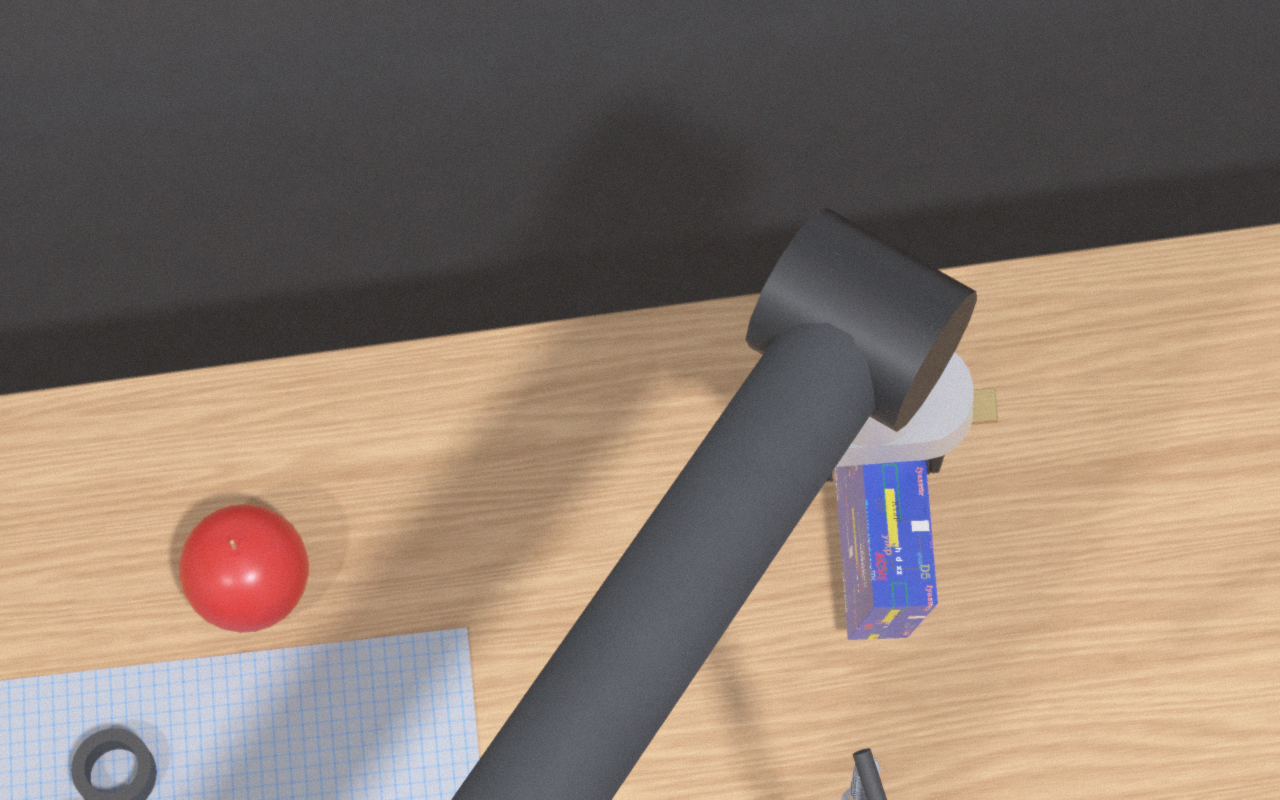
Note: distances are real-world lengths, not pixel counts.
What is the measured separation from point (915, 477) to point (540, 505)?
0.869ft

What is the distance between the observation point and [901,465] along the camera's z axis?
1566 millimetres

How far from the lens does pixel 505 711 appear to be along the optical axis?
1.660 metres

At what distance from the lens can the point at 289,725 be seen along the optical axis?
5.435ft

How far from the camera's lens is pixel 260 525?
64.49 inches

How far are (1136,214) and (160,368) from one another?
81.2cm

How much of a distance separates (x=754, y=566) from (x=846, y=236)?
168mm

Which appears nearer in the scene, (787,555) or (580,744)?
(580,744)

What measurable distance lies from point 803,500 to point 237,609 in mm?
497

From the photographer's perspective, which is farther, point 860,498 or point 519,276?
point 519,276

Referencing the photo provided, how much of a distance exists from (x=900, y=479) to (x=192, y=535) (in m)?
0.427

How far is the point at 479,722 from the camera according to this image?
1.657 m

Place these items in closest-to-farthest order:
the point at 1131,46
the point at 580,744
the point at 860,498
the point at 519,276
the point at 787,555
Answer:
1. the point at 580,744
2. the point at 860,498
3. the point at 787,555
4. the point at 1131,46
5. the point at 519,276

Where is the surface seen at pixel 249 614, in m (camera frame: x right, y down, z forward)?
(-0.233, 0.128, 1.633)

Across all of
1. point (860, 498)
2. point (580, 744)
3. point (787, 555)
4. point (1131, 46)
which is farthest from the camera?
point (1131, 46)

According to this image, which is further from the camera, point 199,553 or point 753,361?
point 753,361

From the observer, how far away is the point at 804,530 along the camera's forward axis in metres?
1.701

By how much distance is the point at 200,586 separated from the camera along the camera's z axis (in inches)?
64.18

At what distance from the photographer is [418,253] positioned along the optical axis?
2.127 m

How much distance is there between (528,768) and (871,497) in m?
0.439

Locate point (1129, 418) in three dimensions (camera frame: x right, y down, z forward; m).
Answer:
(0.309, 0.012, 1.726)

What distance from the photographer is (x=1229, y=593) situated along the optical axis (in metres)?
1.679

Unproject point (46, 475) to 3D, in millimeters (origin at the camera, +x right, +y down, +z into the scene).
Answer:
(-374, 48, 1726)
